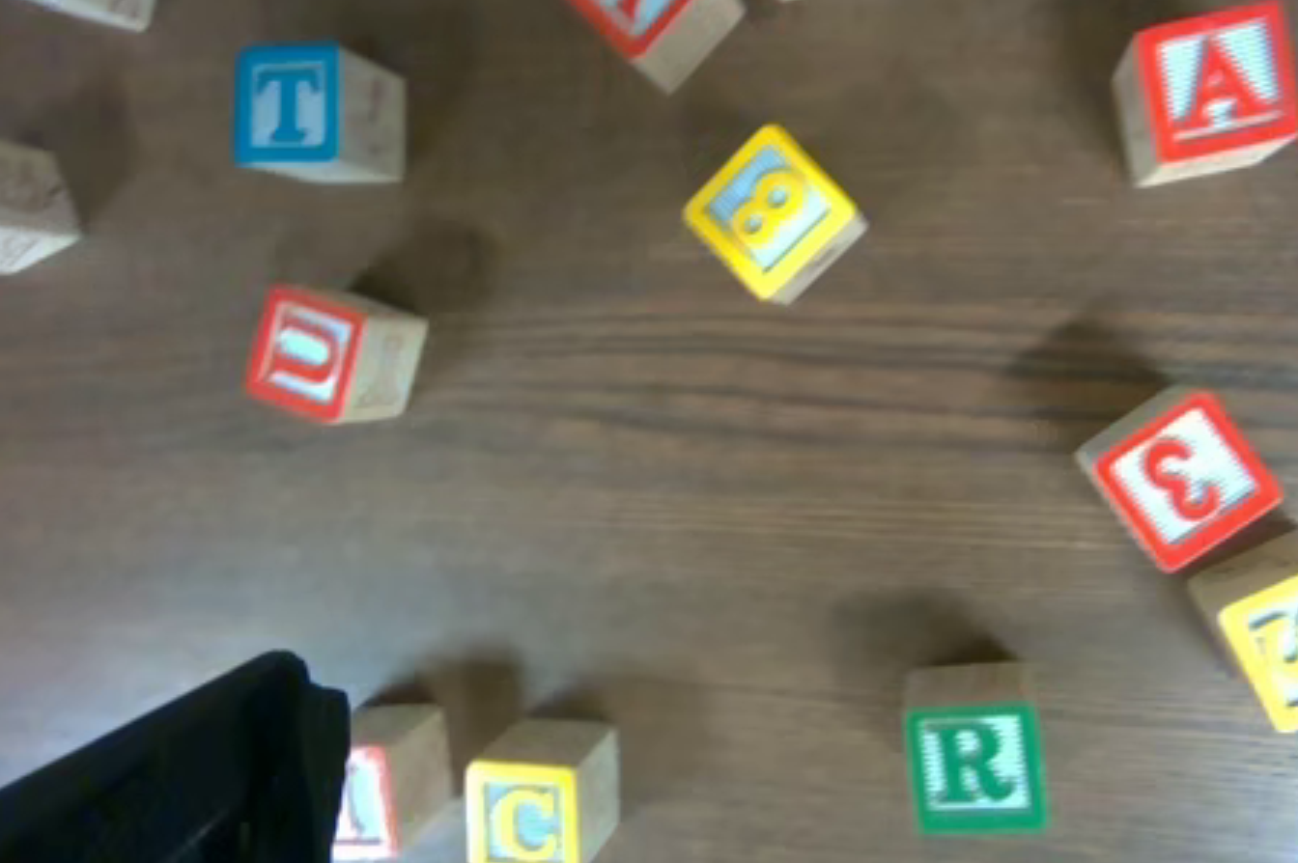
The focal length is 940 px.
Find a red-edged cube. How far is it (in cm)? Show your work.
Pixel: (1186, 485)
Endpoints: (1122, 517), (1239, 432)
Apparent size = sqrt((1239 - 1122)^2 + (517 - 432)^2) = 145 px
True size: about 3.1 cm
Distance from the camera = focal length * true size / apparent size = 940 * 3.1 / 145 = 20.1 cm
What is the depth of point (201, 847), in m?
0.075
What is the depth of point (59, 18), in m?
0.294
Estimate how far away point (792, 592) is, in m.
0.255
